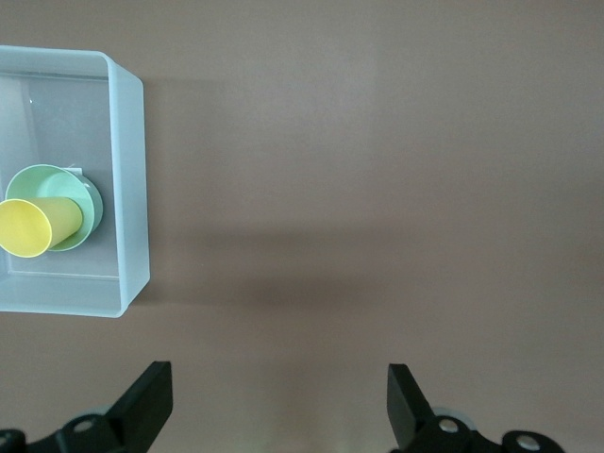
3D dist pixel column 231, row 400 to pixel column 375, row 335	271 millimetres
pixel column 480, row 45 observed depth	490 millimetres
pixel column 373, row 178 behind pixel column 126, row 121 (depth)	76 millimetres
